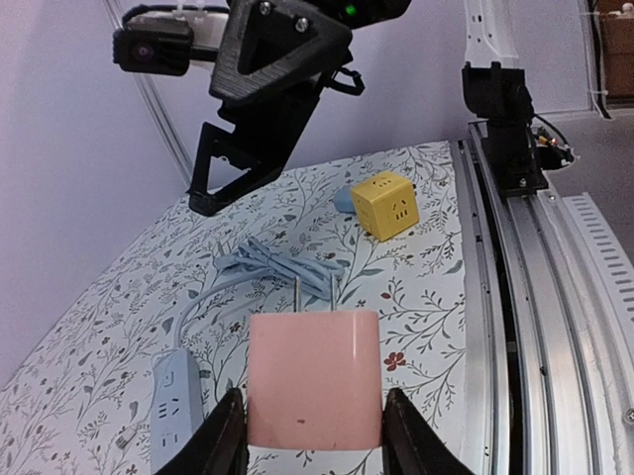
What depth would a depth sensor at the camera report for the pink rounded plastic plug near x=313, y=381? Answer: 9.0 cm.
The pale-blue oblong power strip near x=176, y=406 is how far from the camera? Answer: 25.0 cm.
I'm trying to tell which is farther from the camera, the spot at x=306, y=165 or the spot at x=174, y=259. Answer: The spot at x=306, y=165.
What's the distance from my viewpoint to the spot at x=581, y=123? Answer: 46.7 cm.
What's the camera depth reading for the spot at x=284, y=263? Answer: 35.6 cm.
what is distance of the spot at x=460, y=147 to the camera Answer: 57.3 cm.
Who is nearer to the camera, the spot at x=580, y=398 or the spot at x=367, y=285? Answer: The spot at x=580, y=398.
